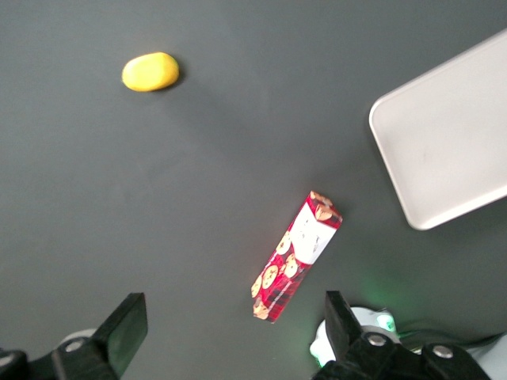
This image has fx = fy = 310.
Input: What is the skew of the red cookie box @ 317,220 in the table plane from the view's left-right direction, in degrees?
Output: 63
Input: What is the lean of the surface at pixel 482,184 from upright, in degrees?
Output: 89
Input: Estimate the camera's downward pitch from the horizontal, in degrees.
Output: 69
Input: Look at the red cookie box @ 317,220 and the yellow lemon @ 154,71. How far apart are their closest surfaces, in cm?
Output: 28.4
